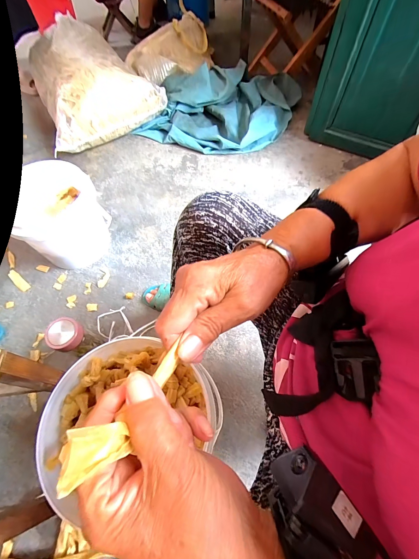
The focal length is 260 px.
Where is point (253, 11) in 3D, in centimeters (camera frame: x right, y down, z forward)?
(28.4, -173.4, 168.7)

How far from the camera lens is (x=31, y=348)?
701 mm

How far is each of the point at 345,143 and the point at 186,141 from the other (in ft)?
2.103

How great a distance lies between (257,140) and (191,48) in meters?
0.632

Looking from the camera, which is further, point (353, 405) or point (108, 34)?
point (108, 34)

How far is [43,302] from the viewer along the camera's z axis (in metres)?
0.775

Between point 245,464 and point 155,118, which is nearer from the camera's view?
point 245,464

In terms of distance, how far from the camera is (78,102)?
0.941 metres

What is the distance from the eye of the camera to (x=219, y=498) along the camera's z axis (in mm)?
131

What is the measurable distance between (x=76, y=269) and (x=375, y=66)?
3.768 feet

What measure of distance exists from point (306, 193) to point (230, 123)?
480 millimetres

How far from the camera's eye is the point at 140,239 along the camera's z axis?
878 mm

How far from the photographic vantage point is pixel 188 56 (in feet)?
4.122

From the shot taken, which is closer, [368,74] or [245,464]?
[245,464]

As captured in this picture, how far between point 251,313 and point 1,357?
25.6 centimetres

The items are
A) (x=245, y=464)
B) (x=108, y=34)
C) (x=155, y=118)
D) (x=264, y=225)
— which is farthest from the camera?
(x=108, y=34)

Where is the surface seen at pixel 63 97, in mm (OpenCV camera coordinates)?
(-524, -652, 934)

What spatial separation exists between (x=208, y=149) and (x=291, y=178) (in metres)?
0.357

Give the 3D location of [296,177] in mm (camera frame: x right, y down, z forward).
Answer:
(341, -401, 1024)

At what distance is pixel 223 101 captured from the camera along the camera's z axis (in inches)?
46.92

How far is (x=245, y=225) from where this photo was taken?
0.336 meters

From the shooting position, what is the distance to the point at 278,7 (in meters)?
1.017

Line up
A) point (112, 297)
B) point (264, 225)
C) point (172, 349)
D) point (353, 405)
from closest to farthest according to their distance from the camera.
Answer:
point (172, 349) < point (353, 405) < point (264, 225) < point (112, 297)
